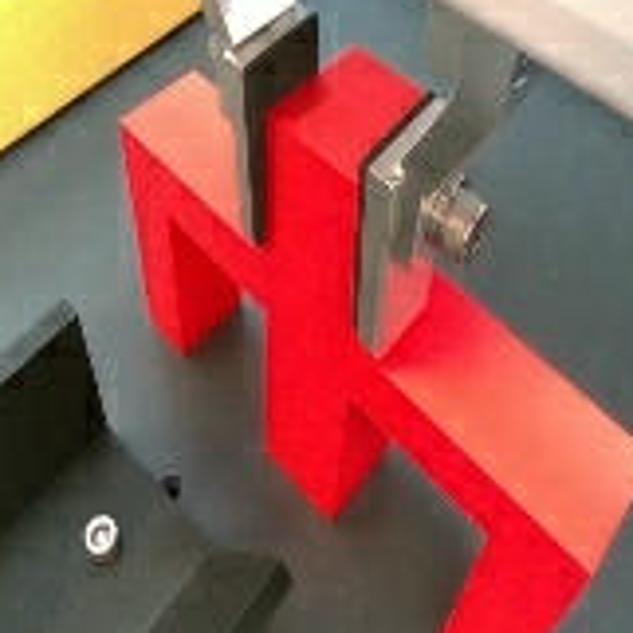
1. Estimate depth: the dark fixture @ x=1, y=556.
174mm
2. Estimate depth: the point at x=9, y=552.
175mm
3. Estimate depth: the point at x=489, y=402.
141mm
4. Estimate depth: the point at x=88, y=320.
230mm
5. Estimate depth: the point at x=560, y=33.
73mm
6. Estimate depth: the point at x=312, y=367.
165mm
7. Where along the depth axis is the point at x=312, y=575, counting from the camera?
186mm
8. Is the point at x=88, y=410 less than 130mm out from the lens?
no
